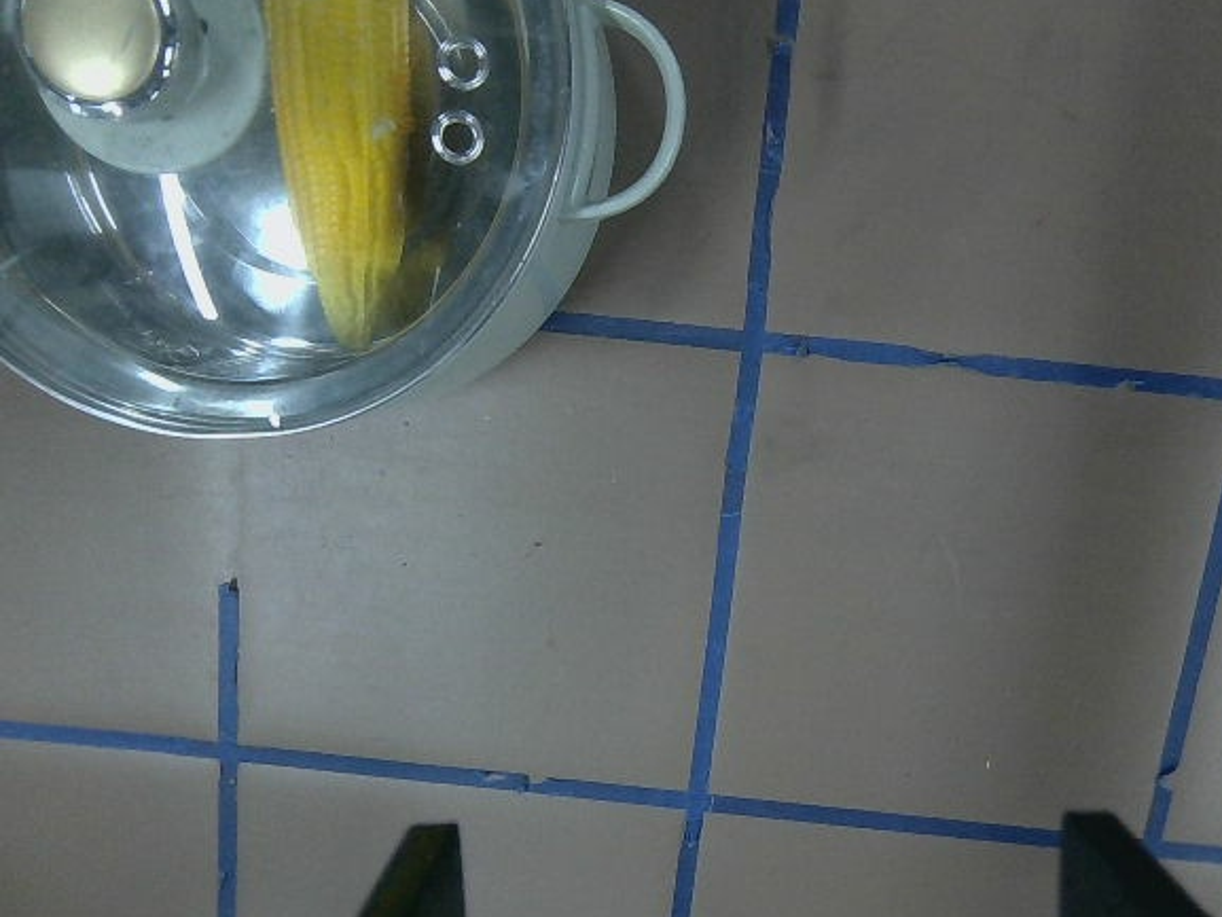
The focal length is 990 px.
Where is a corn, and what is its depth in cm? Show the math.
Location: (335, 26)
Edges: (282, 163), (407, 160)
Apparent size = sqrt((407 - 282)^2 + (163 - 160)^2) = 125 px
Actual size ≈ 4.1 cm
Depth = focal length * actual size / apparent size = 990 * 4.1 / 125 = 32.5 cm
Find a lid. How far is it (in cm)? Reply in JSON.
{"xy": [280, 185], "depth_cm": 33.8}
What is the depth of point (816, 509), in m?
0.479
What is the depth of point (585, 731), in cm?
50.7
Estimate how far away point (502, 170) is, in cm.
34.0
